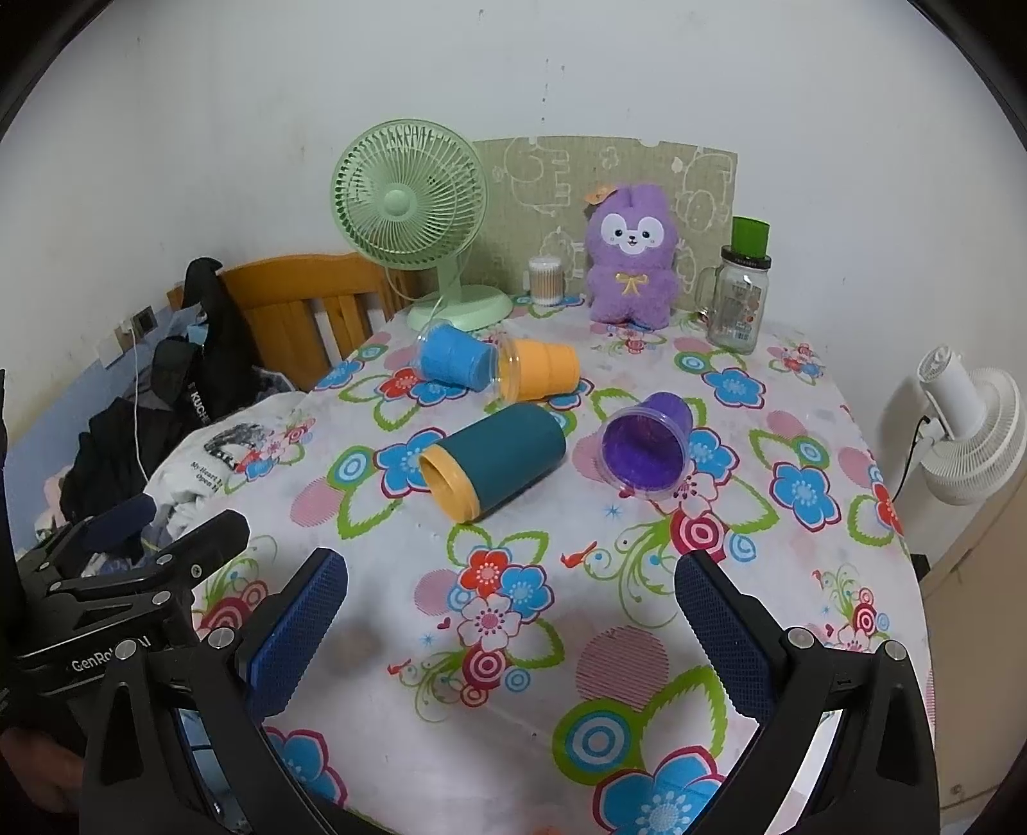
If the arm must approach the purple cup near x=643, y=448 from the side without crossing over the green fan near x=408, y=187 in the image, should it come from the left or right?
[A] left [B] right
[B]
Were the photo printed and hung upside down on a wall, which of the green fan near x=408, y=187 or the orange cup near x=533, y=369 would be seen nearer the ceiling?
[A] the orange cup [B] the green fan
[A]
Taking image rows numbered from the top, is the row of the purple cup near x=643, y=448 minus the row of the green fan near x=408, y=187 positive or negative?
[A] negative [B] positive
[B]
